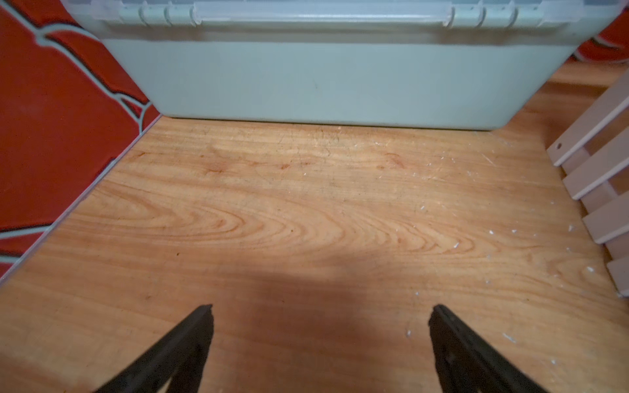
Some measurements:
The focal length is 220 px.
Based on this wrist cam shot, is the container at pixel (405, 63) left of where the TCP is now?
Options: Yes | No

No

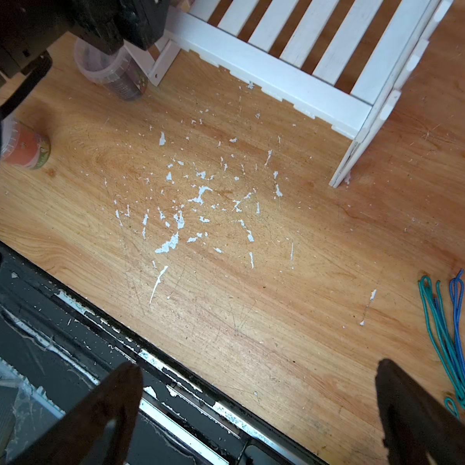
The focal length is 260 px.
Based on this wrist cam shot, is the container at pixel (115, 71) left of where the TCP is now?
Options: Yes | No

Yes

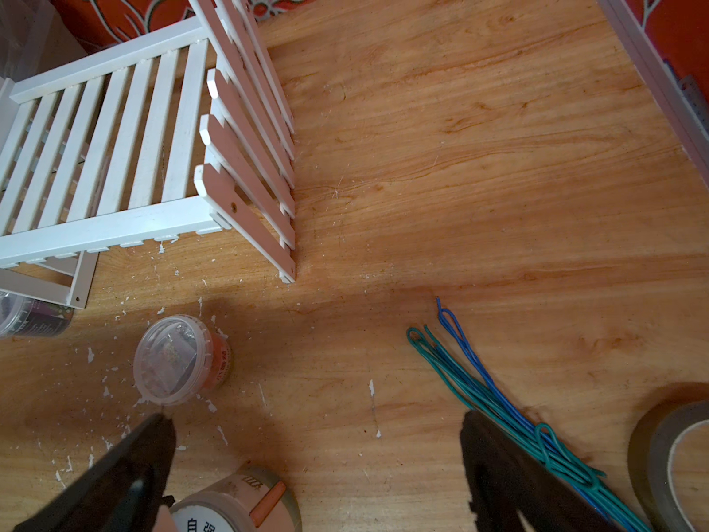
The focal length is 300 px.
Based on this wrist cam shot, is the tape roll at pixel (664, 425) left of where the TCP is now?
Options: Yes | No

No

